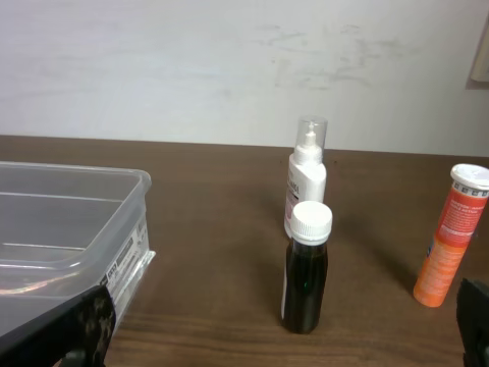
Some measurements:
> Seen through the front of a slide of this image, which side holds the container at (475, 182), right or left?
right
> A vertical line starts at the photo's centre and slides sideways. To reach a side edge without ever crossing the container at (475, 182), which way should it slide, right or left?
left
